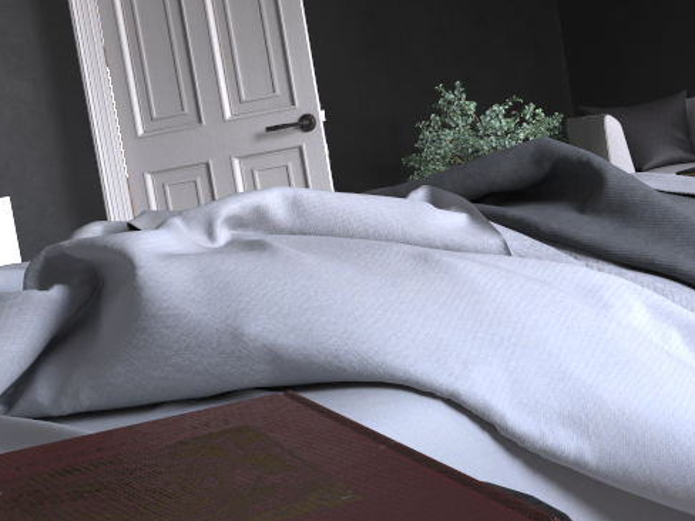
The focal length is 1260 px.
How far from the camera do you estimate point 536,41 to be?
341 inches

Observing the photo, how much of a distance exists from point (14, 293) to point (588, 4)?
770 centimetres

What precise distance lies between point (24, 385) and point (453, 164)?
5760 millimetres

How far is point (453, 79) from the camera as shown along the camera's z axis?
26.0 ft

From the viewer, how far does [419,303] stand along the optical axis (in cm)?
155

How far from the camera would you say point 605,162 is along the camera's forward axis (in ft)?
6.58

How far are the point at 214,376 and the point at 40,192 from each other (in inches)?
171

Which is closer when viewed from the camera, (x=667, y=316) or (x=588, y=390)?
(x=588, y=390)

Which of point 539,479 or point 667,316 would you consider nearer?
point 539,479

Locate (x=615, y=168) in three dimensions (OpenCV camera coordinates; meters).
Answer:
(0.42, -0.14, 2.00)

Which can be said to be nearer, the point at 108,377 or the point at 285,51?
the point at 108,377

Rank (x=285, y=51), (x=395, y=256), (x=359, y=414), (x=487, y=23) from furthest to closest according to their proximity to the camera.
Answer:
1. (x=487, y=23)
2. (x=285, y=51)
3. (x=395, y=256)
4. (x=359, y=414)

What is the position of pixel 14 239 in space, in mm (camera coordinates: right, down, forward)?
(-1259, -78, 4726)

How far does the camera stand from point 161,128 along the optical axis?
5857mm

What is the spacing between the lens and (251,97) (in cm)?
562

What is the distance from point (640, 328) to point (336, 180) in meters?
5.44

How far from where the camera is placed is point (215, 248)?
5.62 ft

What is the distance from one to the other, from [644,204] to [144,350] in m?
0.86

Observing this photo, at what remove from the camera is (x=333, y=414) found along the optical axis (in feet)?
2.26

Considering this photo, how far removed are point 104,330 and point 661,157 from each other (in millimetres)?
5512

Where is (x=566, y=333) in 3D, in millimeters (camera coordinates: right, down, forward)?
(273, 92, 1597)

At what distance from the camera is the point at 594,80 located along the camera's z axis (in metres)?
8.80

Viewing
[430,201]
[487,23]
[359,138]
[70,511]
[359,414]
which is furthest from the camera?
[487,23]
